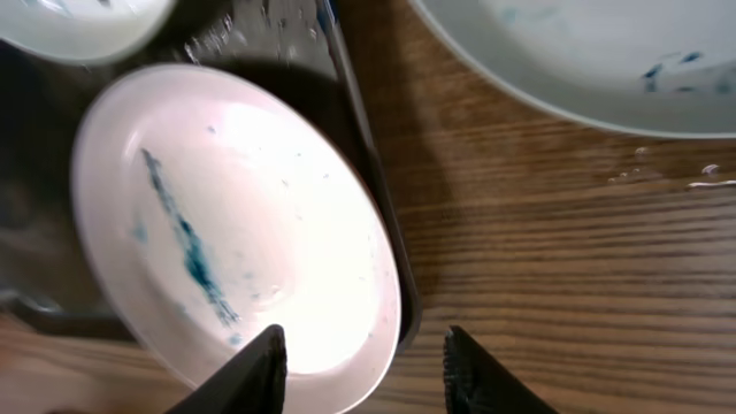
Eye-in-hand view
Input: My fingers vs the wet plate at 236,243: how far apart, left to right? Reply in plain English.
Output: The lateral move that lines the hand up with the wet plate at 236,243 is 6.8 centimeters to the left.
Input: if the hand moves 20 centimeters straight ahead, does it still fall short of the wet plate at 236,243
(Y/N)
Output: N.
